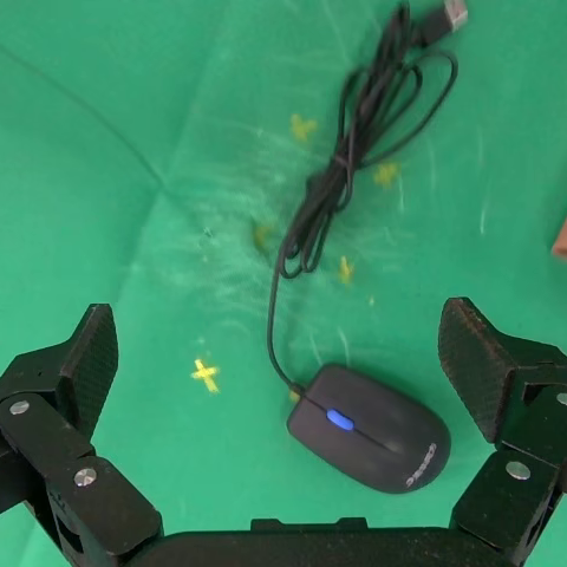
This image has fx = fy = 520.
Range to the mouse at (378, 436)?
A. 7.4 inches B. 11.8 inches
B.
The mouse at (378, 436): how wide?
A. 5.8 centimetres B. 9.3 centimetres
A.
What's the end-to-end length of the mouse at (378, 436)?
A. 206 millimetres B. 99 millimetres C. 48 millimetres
B.
